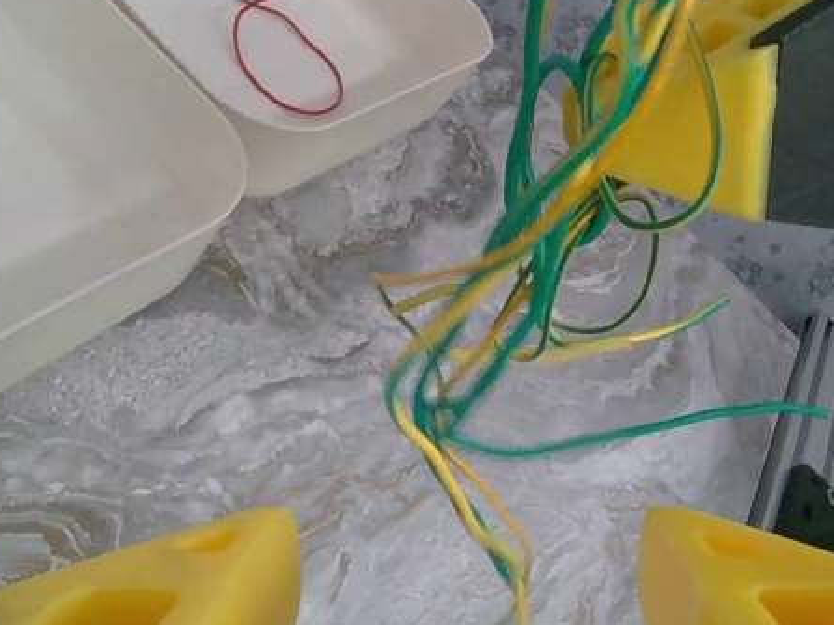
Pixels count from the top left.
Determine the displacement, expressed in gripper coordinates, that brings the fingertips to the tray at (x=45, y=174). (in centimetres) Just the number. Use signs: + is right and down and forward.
-21.6, 4.3, 28.5
